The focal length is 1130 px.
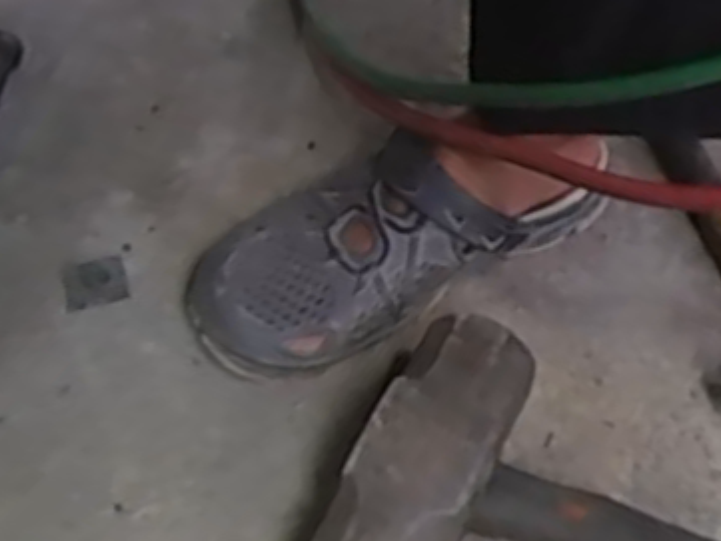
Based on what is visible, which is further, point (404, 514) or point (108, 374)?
point (108, 374)

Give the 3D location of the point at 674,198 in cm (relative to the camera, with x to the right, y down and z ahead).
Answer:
(14.8, -3.4, 53.5)

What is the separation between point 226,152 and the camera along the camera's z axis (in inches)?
28.79

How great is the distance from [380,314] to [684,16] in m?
0.215

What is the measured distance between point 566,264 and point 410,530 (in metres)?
0.226

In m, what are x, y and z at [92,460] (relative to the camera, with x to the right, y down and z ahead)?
(-0.139, 0.098, 0.582)

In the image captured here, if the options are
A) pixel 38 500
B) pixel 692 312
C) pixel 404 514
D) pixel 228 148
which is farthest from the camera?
pixel 228 148

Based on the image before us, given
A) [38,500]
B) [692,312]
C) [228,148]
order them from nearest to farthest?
[38,500] < [692,312] < [228,148]

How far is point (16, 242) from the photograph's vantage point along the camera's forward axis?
67.5 cm

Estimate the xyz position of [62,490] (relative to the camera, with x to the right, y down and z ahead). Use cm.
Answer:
(-15.2, 11.2, 57.2)

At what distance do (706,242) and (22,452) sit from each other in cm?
40.4

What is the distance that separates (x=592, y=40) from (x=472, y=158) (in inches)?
3.50

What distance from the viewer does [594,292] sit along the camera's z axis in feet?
2.145

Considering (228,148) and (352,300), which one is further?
(228,148)

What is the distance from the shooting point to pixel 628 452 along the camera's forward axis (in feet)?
1.916

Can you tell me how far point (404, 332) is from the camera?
62.6 centimetres

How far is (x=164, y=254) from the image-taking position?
26.30 inches

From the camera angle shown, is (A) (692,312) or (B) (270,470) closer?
(B) (270,470)

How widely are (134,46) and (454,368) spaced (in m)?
0.369

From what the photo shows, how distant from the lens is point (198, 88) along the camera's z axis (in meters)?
0.762

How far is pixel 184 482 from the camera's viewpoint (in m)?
0.578

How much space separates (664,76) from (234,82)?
1.090 feet

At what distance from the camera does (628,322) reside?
0.638m
